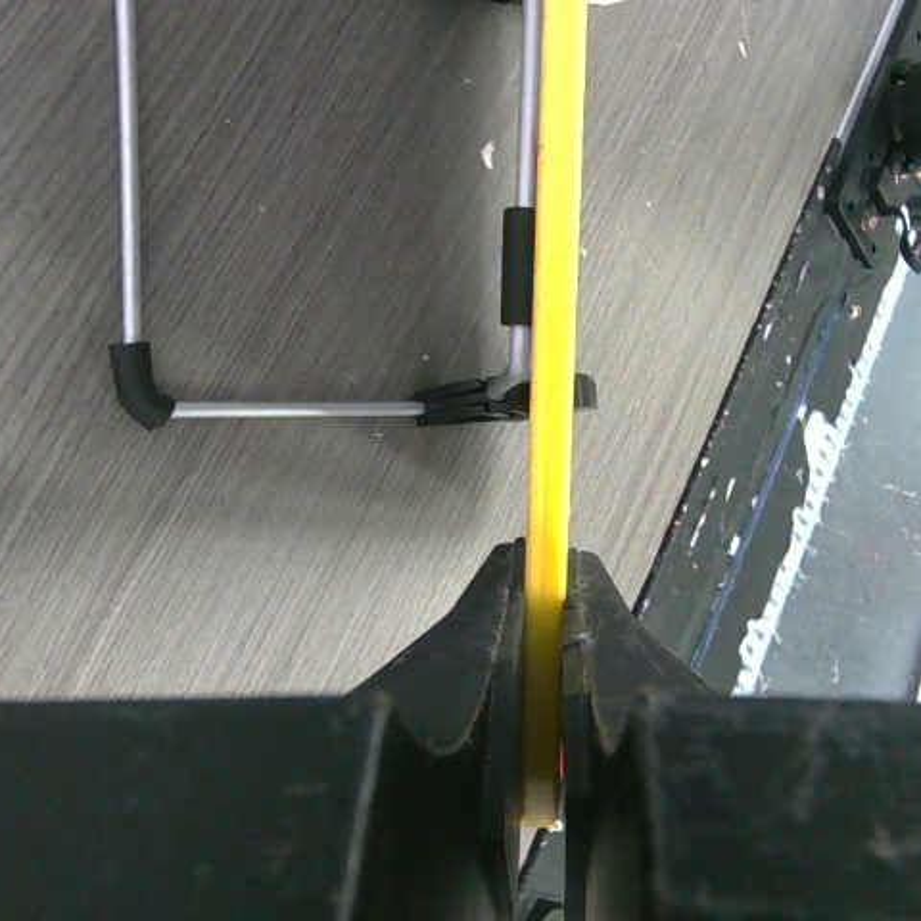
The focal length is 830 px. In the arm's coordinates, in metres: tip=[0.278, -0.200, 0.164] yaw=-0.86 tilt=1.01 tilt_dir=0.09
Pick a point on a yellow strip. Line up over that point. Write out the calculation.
Yellow strip: pixel (555, 586)
Spot straight below the gripper: (215, 482)
Offset right in the image: about -0.020 m, ignoring height (the point only appears right of the landing spot because of the viewpoint)
Offset up in the image: about 0.005 m, ignoring height (the point only appears below the landing spot because of the viewpoint)
Image right, in the arm's axes = (cos(yaw), sin(yaw)) = (cos(-0.86), sin(-0.86)) = (0.652, -0.758)
Image up, in the arm's axes = (-sin(yaw), cos(yaw)) = (0.758, 0.652)
Move = offset right * image right + offset up * image up = -0.020 * (0.652, -0.758) + 0.005 * (0.758, 0.652) = (-0.009, 0.018) m
New position = tip + move = (0.278, -0.200) + (-0.009, 0.018) = (0.269, -0.182) m
Distance to move = sqrt((-0.009)^2 + 0.018^2) = 0.02012 m
Already lined up (within 0.02 m)? 0.02012 >= 0.02, so no
